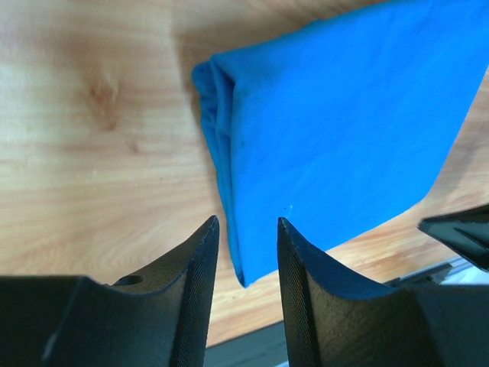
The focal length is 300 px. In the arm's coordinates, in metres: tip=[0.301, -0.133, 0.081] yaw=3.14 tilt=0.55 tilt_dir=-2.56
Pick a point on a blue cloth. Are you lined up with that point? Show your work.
Blue cloth: pixel (333, 118)
Where the gripper would land: (198, 162)
Error right in the image ≈ 0.090 m
Error up in the image ≈ 0.025 m
Image right, in the arm's axes = (cos(yaw), sin(yaw)) = (cos(3.14), sin(3.14)) = (-1.000, 0.002)
Image up, in the arm's axes = (-sin(yaw), cos(yaw)) = (-0.002, -1.000)
Move = error right × image right + error up × image up = 0.090 × (-1.000, 0.002) + 0.025 × (-0.002, -1.000) = (-0.090, -0.025) m
Goal = tip + move = (0.301, -0.133) + (-0.090, -0.025) = (0.211, -0.158) m
Length of the move = √((-0.090)² + (-0.025)²) = 0.093 m
Lined up (within 0.02 m)? 0.093 ≥ 0.02, so no
